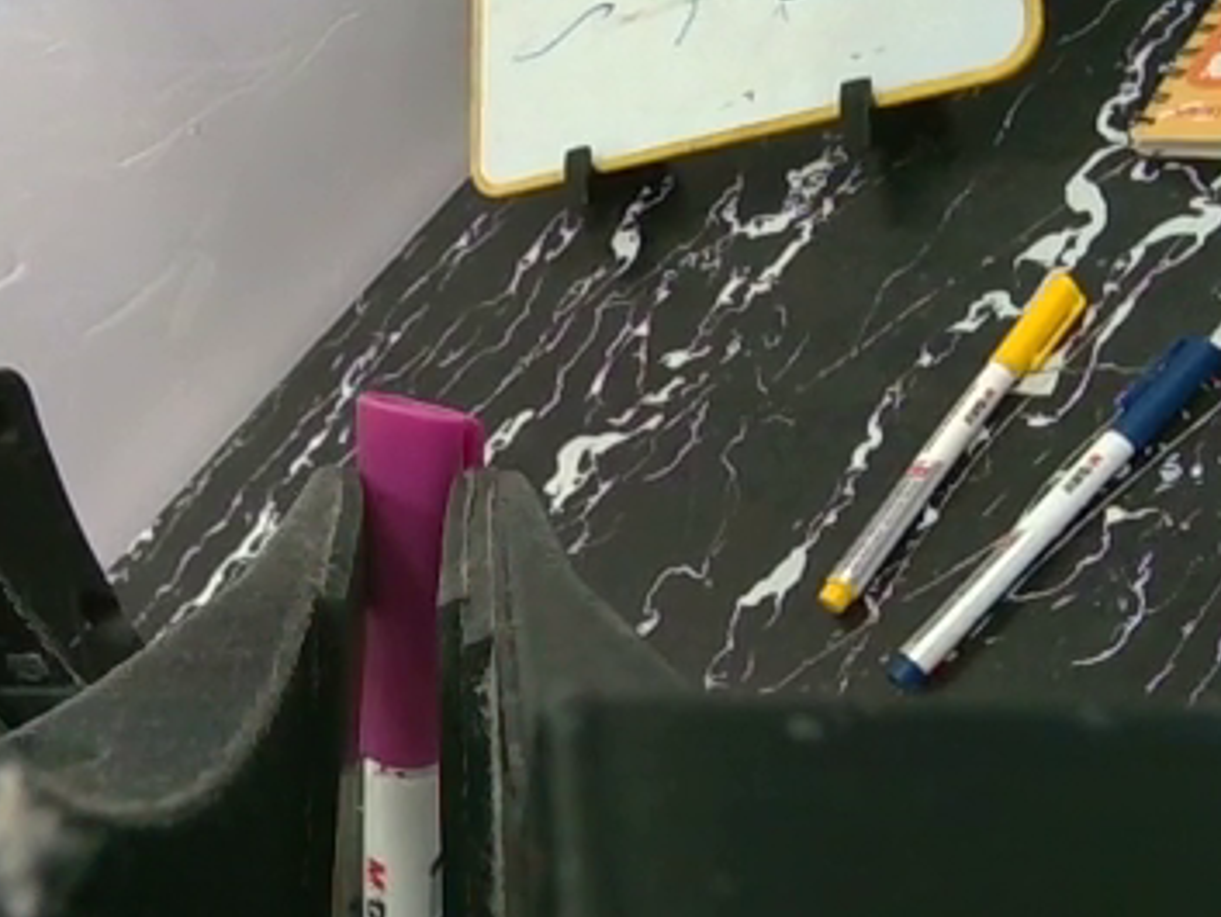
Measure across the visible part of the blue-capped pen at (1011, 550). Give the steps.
Actual size ≈ 14.0 cm
Edge pixels: (891, 676), (1213, 342)
Apparent size = √((1213 - 891)² + (676 - 342)²) = 464 px
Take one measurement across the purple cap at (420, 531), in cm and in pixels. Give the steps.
Actual size ≈ 4.0 cm
Edge pixels: (420, 403), (420, 766)
Apparent size = 766 - 403 = 363 px
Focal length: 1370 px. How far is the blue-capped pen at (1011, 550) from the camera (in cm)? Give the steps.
Distance from the camera = focal length · actual size / apparent size = 1370 · 14.0 / 464 = 41.3 cm
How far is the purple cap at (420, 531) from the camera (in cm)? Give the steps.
Distance from the camera = focal length · actual size / apparent size = 1370 · 4.0 / 363 = 15.1 cm
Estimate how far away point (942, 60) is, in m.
0.548
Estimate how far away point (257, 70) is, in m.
0.759
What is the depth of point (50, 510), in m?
0.203
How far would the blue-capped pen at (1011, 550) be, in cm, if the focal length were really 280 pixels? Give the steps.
Distance from the camera = focal length · actual size / apparent size = 280 · 14.0 / 464 = 8.4 cm
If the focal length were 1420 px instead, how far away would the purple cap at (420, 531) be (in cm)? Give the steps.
Distance from the camera = focal length · actual size / apparent size = 1420 · 4.0 / 363 = 15.6 cm
